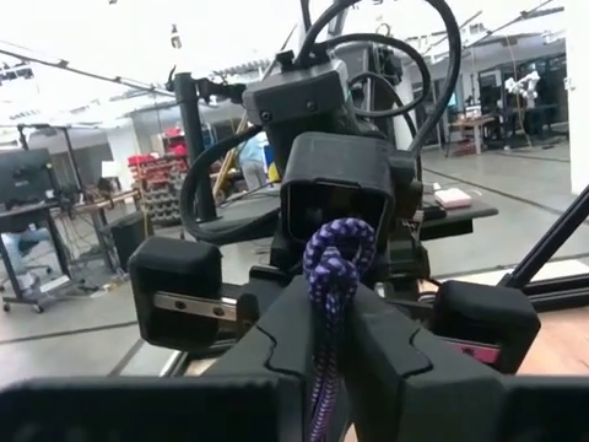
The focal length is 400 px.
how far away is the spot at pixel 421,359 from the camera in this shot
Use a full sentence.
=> The z-distance from the camera to the spot at pixel 421,359 is 0.06 meters.
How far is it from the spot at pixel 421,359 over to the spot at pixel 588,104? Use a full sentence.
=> The 3D distance between the spot at pixel 421,359 and the spot at pixel 588,104 comes to 4.02 meters.
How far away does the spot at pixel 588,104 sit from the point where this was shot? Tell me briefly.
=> The depth of the spot at pixel 588,104 is 3.19 meters.
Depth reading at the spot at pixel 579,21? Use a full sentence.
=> The estimated depth of the spot at pixel 579,21 from the camera is 3.18 meters.
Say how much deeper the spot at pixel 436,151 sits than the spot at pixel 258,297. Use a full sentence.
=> The front-to-back separation from the spot at pixel 258,297 back to the spot at pixel 436,151 is 5.25 meters.
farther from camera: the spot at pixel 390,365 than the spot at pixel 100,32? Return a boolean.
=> false
